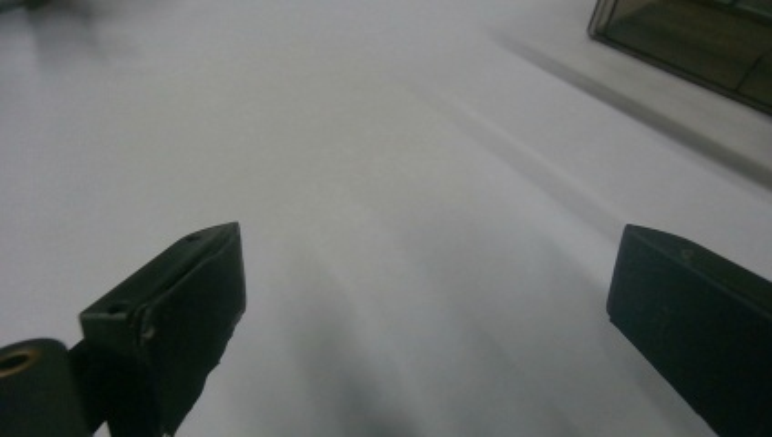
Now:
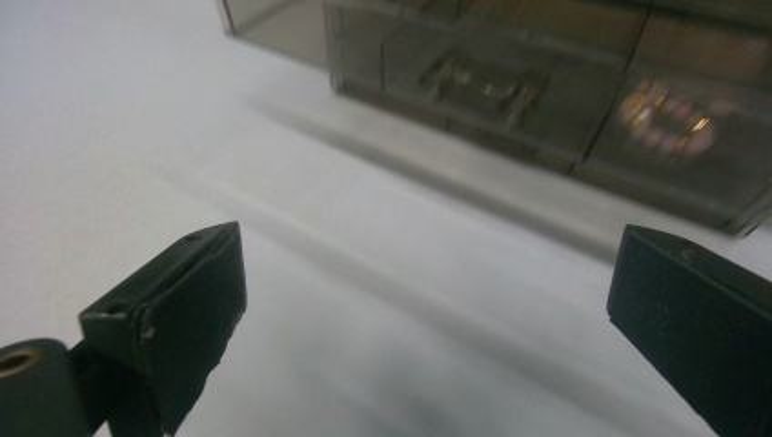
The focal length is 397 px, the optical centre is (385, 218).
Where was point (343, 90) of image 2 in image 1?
[601, 34]
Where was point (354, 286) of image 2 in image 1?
[600, 233]
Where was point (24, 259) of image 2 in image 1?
[299, 136]
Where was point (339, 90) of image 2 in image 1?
[597, 34]
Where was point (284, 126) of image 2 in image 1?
[532, 64]
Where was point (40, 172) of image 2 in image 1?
[312, 70]
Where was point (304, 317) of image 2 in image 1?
[543, 248]
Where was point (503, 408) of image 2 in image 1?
out of view
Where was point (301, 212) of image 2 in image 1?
[545, 148]
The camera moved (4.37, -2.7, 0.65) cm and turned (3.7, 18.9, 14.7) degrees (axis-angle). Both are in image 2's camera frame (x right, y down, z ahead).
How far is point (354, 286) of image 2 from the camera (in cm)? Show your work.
Same point in image 1: (600, 233)
Lens distortion: small
With the camera's turn undone = (600, 233) rotated by (-3.7, -18.9, -14.7) degrees = (453, 222)
Disparity in x = 453 − 354 = 99 px
Pixels from centre = 453 − 385 = 68 px
Depth = (focal length × move right − pixels from centre × move ahead) / disparity = (397 × 4.37 − 68 × 0.65) / 99 = (1734.89 − 44.2) / 99 = 1690.69 / 99 = 17.1 cm
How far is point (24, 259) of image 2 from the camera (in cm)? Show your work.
Same point in image 1: (299, 136)
Lens distortion: small
With the camera's turn undone = (299, 136) rotated by (-3.7, -18.9, -14.7) degrees = (130, 198)
Disparity in x = 130 − 24 = 106 px
Pixels from centre = 130 − 385 = -255 px
Depth = (focal length × move right − pixels from centre × move ahead) / disparity = (397 × 4.37 − (-255) × 0.65) / 106 = (1734.89 − (-165.75)) / 106 = 1900.64 / 106 = 17.9 cm
